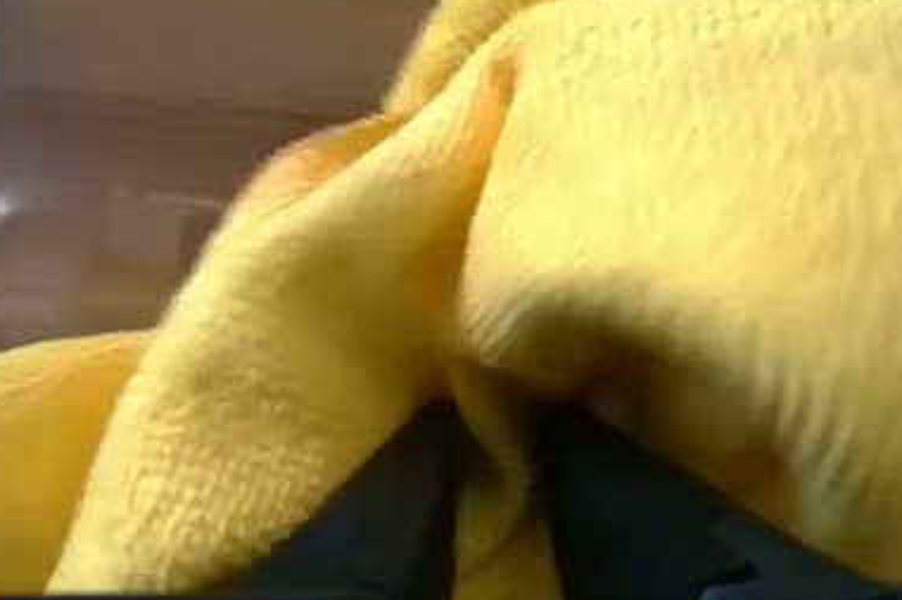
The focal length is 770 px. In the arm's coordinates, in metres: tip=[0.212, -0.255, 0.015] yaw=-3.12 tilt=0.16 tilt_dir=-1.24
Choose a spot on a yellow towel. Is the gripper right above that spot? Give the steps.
Yellow towel: pixel (492, 387)
Going straight down, the gripper lands at: (510, 433)
Offset right in the image: about -0.004 m
Offset up in the image: about 0.010 m
Image right, in the arm's axes = (cos(yaw), sin(yaw)) = (cos(-3.12), sin(-3.12)) = (-1.000, -0.022)
Image up, in the arm's axes = (-sin(yaw), cos(yaw)) = (0.022, -1.000)
Move = offset right * image right + offset up * image up = -0.004 * (-1.000, -0.022) + 0.010 * (0.022, -1.000) = (0.004, -0.010) m
Target = tip + move = (0.212, -0.255) + (0.004, -0.010) = (0.216, -0.265) m
Distance to move = sqrt(0.004^2 + (-0.010)^2) = 0.011 m
Lined up (within 0.02 m)? 0.011 < 0.02, so yes
